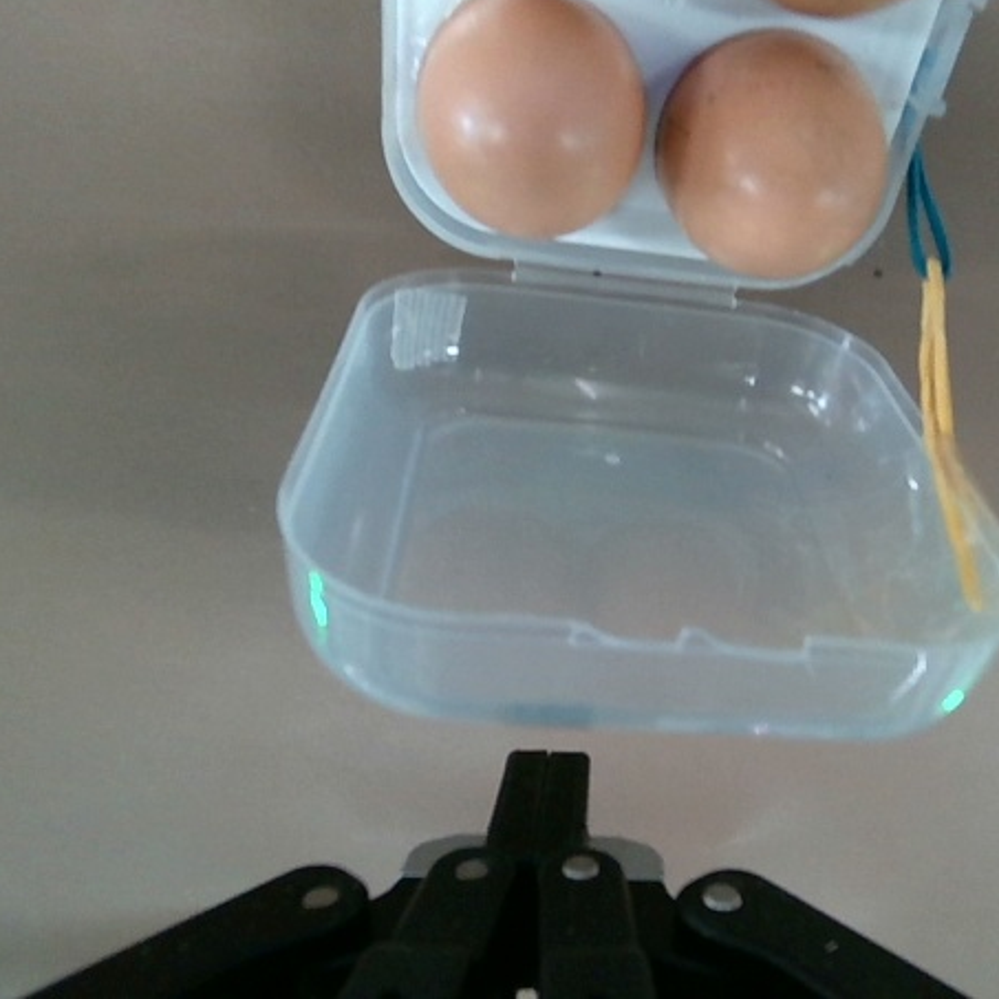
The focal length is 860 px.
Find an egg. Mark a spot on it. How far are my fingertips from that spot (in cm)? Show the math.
Where the fingertips would meet: at (546, 802), depth ≈ 16.4 cm
Egg: at (532, 104), depth ≈ 15.3 cm
Forward = object depth - fingertip depth = 15.3 - 16.4 = -1.1 cm
Right of the fingertips ≈ -0.2 cm
Down from the fingertips ≈ -13.0 cm
Total distance = sqrt(forward^2 + right^2 + down^2) = sqrt((-1.1)^2 + (-0.2)^2 + (-13.0)^2) = 13.0 cm
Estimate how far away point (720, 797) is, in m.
0.385
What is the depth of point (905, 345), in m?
0.233
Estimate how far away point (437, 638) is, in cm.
14.7
